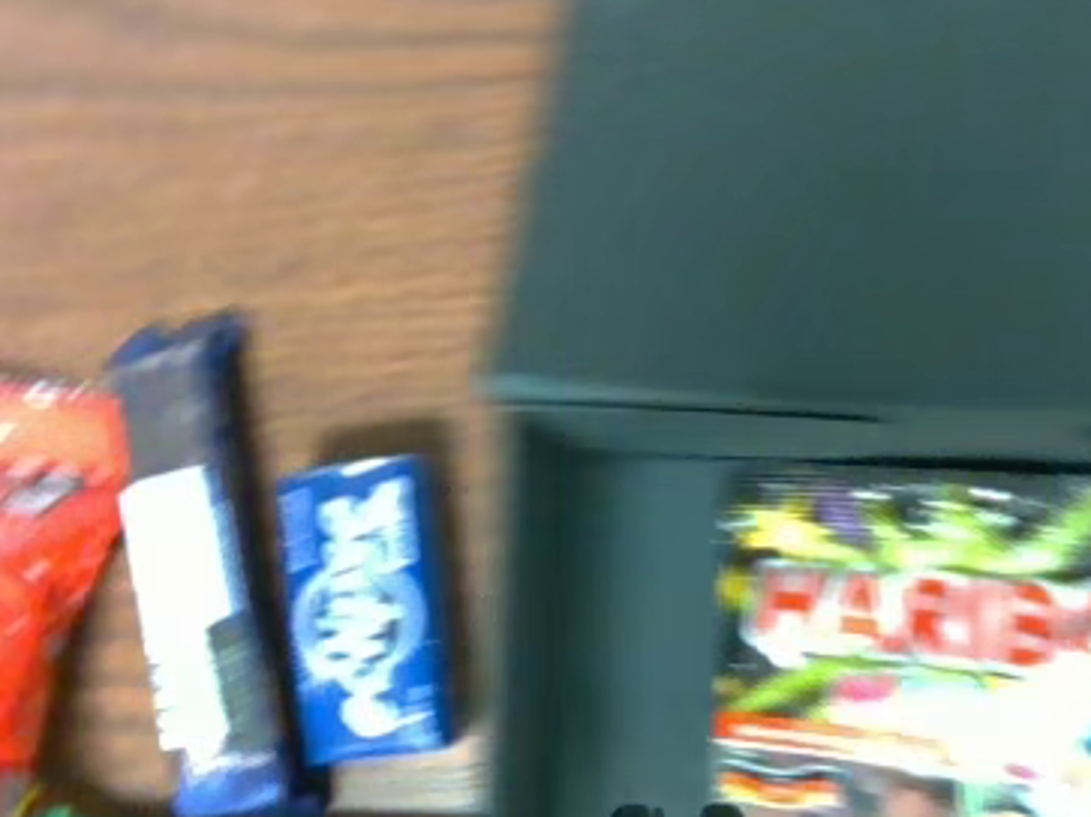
Camera distance of the small blue packet near column 356, row 521?
25.4 centimeters
What width must the gripper clear to close on the small blue packet near column 356, row 521?
4.0 centimeters
How long is the small blue packet near column 356, row 521 in actual size?
7.6 centimeters
